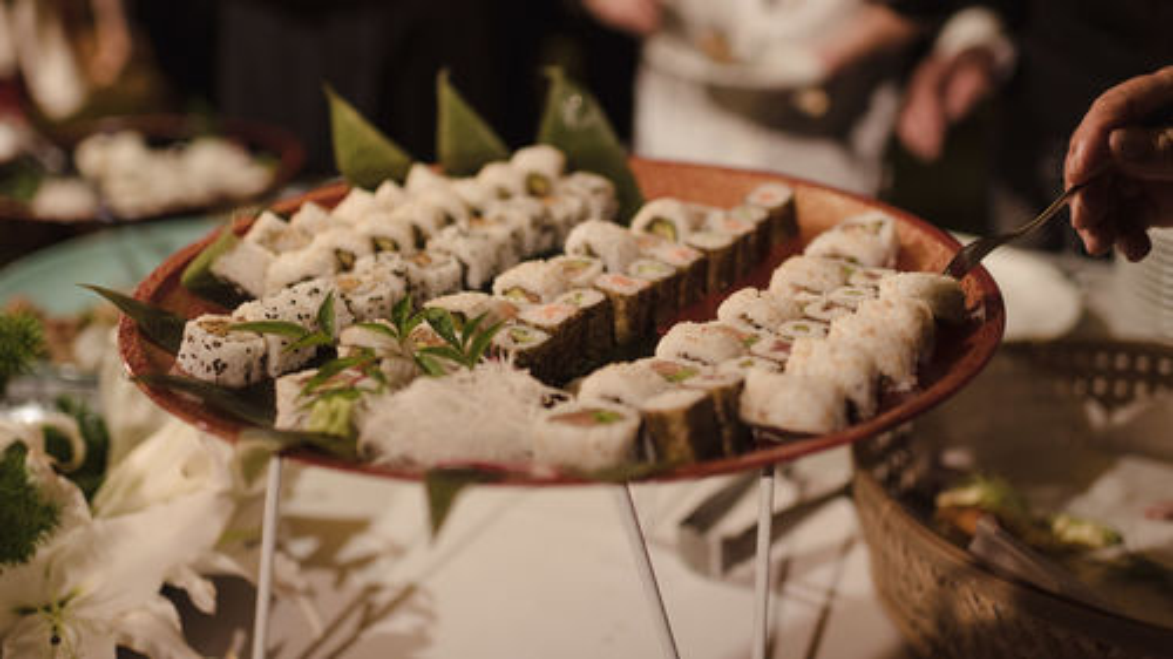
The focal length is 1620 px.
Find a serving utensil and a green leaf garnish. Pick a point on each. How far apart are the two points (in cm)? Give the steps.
Serving utensil: pixel (1012, 235), depth ≈ 71.8 cm
Green leaf garnish: pixel (587, 139), depth ≈ 94.8 cm
Gap across the image ≈ 20.1 cm
Depth gap = 94.8 - 71.8 = 23.0 cm
Distance = √(gap across the image² + depth gap²) = √(20.1² + 23.0²) = 30.5 cm
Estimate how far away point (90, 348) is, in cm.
99.4
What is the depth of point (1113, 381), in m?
0.89
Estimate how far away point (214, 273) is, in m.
0.79
